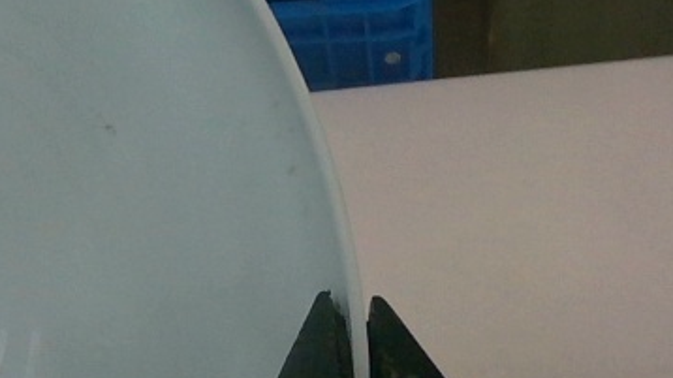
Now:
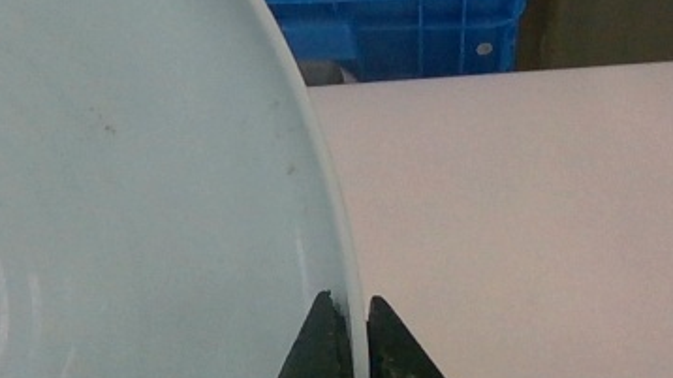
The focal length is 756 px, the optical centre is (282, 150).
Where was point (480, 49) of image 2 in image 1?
[388, 59]
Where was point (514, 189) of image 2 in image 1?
[408, 200]
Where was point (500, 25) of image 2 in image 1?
[405, 36]
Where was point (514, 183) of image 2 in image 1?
[408, 194]
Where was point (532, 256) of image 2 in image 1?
[420, 266]
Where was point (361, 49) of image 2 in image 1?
hidden
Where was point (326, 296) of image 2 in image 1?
on the gripper
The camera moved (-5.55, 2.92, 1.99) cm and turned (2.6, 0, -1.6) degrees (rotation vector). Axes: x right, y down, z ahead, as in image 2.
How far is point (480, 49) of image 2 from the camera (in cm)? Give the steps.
Same point in image 1: (388, 59)
Lens distortion: small
With the camera's turn undone = (388, 59) rotated by (-2.6, 0, 1.6) degrees = (390, 97)
Disparity in x = 390 - 480 = -90 px
Pixels from centre = 390 - 282 = 108 px
Depth = (focal length * move right - pixels from centre * move ahead) / disparity = (756 * (-5.55) - 108 * 1.99) / (-90) = (-4195.8 - 214.92) / (-90) = -4410.72 / (-90) = 49.0 cm
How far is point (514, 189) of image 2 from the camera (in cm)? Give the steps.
Same point in image 1: (408, 200)
Lens distortion: small
With the camera's turn undone = (408, 200) rotated by (-2.6, 0, 1.6) degrees = (407, 238)
Disparity in x = 407 - 514 = -107 px
Pixels from centre = 407 - 282 = 125 px
Depth = (focal length * move right - pixels from centre * move ahead) / disparity = (756 * (-5.55) - 125 * 1.99) / (-107) = (-4195.8 - 248.75) / (-107) = -4444.55 / (-107) = 41.5 cm
